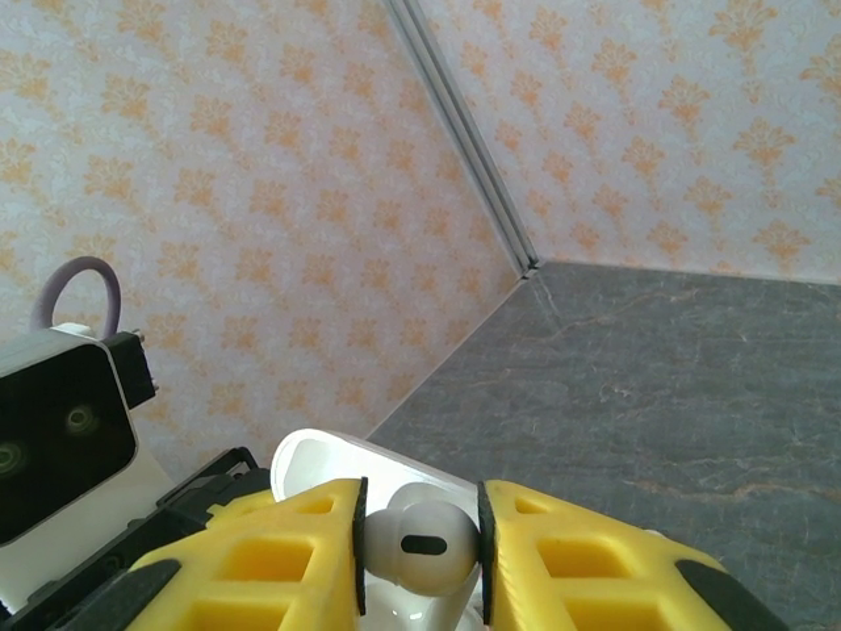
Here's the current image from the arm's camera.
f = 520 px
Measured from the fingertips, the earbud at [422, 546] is 0.8 cm away.
